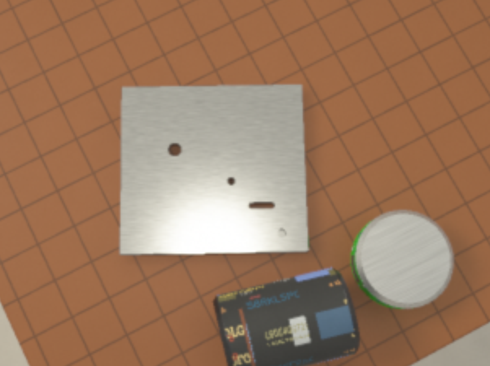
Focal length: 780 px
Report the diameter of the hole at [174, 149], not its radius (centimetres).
Roughly 1.3 centimetres
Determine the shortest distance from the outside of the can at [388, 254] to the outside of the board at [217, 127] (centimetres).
Roughly 3.9 centimetres
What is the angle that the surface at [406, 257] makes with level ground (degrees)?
Roughly 0°
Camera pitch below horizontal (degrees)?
Roughly 80°
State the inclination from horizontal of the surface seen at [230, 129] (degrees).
Roughly 0°
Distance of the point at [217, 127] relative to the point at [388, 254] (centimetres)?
Roughly 19.0 centimetres
